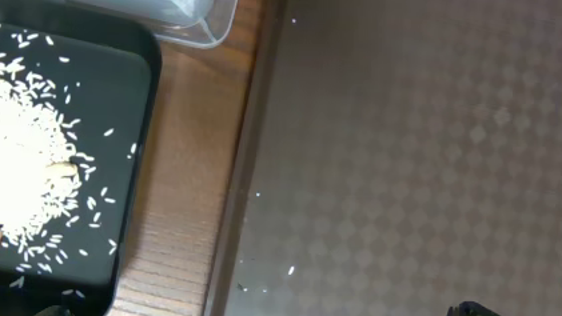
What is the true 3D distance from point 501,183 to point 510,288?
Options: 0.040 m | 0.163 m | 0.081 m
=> 0.081 m
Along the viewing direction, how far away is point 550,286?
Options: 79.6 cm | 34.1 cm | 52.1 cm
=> 34.1 cm
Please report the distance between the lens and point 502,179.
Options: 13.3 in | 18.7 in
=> 13.3 in
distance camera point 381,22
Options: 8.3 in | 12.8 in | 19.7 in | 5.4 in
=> 12.8 in
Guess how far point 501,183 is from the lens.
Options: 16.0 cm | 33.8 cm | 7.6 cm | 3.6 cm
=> 33.8 cm
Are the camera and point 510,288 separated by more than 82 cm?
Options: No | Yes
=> No
